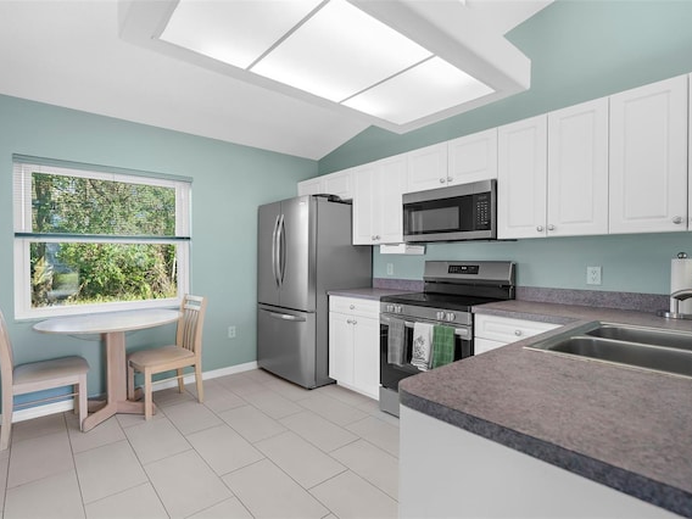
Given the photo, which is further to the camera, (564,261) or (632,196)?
(564,261)

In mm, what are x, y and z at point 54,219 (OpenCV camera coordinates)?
(-2400, -326, 2998)

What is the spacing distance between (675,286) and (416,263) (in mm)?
1873

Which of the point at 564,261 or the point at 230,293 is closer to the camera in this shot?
the point at 564,261

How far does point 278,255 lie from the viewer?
12.4 ft

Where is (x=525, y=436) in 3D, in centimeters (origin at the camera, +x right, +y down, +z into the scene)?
(31, 30, 66)

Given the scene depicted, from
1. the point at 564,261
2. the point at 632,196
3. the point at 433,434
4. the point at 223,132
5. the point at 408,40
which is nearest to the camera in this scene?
the point at 433,434

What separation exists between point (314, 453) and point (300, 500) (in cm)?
45

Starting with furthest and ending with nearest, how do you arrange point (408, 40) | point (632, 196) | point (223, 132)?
point (223, 132) → point (632, 196) → point (408, 40)

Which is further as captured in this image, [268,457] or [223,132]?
[223,132]

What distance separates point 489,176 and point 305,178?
2.44 meters

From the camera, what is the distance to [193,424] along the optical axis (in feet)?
9.11

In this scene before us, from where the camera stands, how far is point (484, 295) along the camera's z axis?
310cm

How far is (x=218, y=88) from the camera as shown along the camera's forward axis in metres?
3.14

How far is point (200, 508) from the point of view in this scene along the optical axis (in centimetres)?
187

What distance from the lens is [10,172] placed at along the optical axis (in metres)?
2.72

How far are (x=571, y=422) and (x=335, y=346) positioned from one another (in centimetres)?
294

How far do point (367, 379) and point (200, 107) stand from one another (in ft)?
9.25

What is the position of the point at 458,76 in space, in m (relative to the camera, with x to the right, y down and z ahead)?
(0.47, -0.77, 1.60)

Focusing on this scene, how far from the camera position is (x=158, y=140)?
11.3 ft

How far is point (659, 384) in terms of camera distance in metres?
0.94

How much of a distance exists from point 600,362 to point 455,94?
1264 millimetres

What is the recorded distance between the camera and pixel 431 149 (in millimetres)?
3103
